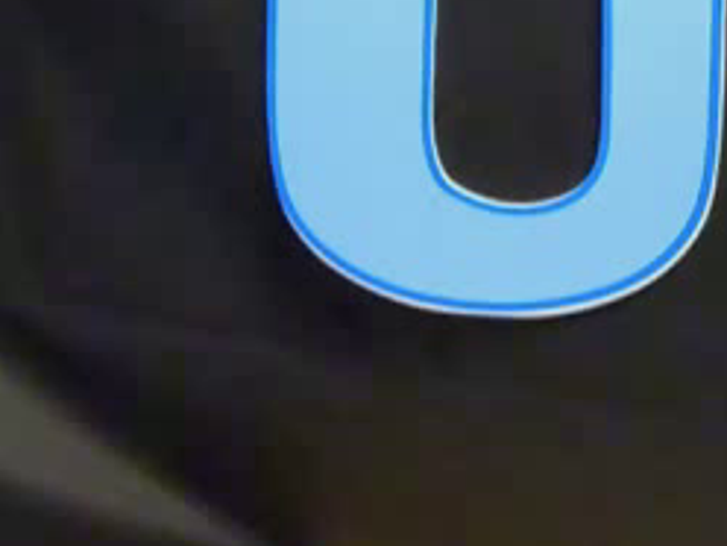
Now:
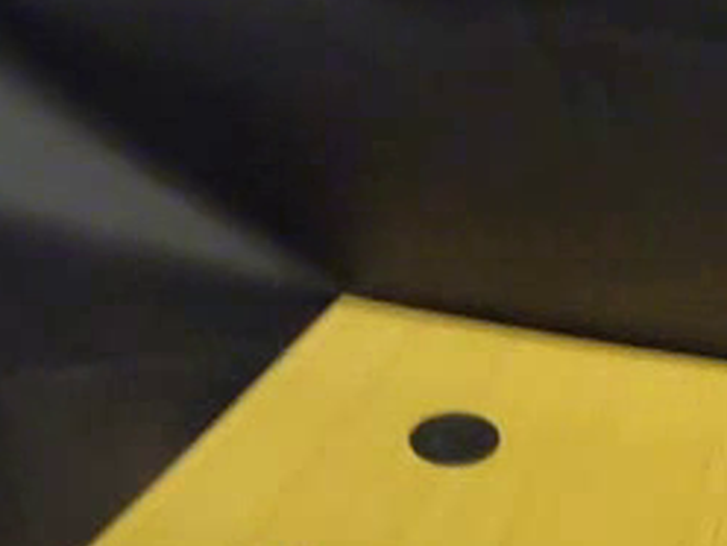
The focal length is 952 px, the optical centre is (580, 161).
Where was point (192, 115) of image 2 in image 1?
[181, 427]
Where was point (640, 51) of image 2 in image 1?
[519, 399]
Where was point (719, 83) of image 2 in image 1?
[578, 422]
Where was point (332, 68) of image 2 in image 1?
[292, 402]
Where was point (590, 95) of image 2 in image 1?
[484, 429]
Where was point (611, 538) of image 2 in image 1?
out of view
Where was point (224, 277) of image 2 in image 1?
out of view
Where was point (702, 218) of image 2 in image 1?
[575, 517]
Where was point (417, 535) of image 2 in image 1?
out of view
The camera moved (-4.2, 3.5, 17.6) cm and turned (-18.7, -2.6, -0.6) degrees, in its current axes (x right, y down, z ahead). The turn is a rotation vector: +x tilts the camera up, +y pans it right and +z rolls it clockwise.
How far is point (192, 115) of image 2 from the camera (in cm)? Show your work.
In image 1: (181, 427)
Lens distortion: too large to triangulate
Depth ≈ 55.3 cm
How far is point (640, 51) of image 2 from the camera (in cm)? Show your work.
In image 1: (519, 399)
Lens distortion: too large to triangulate
Depth ≈ 47.1 cm
